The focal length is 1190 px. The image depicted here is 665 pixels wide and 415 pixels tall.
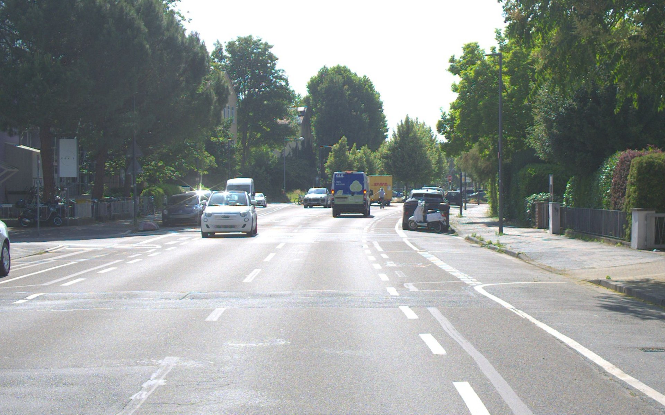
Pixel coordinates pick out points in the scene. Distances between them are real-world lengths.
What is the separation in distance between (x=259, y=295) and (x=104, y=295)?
7.07 ft

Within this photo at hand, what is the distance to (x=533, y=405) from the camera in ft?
26.8

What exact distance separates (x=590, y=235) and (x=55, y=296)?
74.3ft

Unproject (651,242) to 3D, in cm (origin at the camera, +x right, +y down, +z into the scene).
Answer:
(758, 92, 2799)

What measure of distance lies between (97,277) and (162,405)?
12352mm

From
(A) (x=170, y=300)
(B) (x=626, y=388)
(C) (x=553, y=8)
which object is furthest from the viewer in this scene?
(C) (x=553, y=8)

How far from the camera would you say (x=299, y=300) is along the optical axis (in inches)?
633

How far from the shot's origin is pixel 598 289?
19.2 metres

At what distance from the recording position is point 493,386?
8981mm

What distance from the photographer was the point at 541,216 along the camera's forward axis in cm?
4568

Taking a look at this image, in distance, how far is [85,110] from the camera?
47.9m

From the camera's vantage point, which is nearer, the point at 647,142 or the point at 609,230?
the point at 609,230

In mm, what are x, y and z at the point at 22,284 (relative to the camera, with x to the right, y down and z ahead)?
(-4891, 1284, 18840)

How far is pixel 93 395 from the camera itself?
846 centimetres

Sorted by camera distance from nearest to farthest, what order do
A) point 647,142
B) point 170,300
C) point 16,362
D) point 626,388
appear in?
point 626,388 → point 16,362 → point 170,300 → point 647,142

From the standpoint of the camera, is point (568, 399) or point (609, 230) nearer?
point (568, 399)

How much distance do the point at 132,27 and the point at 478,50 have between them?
15.4 metres

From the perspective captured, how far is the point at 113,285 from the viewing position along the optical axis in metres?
18.4

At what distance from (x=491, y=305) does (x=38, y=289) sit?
269 inches

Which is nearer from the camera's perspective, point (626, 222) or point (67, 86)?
point (626, 222)

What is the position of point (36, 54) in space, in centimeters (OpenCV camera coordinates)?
(-1190, -599, 4802)

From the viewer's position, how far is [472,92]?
5357cm

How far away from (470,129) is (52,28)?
19201 millimetres
